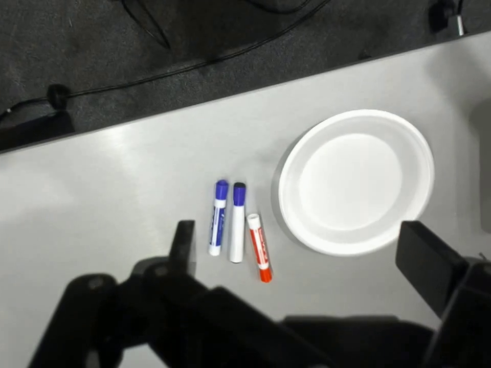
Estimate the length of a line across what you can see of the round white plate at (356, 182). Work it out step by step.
True size ≈ 22.4 cm
Edges: (294, 236), (415, 127)
Size in pixels = √((415 − 294)² + (236 − 127)²) = 163 px
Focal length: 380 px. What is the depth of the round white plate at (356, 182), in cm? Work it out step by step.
Distance from the camera = focal length × true size ÷ size in pixels = 380 × 22.4 ÷ 163 = 52.2 cm
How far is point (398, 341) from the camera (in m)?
0.089
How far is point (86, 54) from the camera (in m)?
1.241
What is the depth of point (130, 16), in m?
1.201
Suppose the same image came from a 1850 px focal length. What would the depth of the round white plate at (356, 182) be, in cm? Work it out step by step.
Distance from the camera = focal length × true size ÷ size in pixels = 1850 × 22.4 ÷ 163 = 254.2 cm
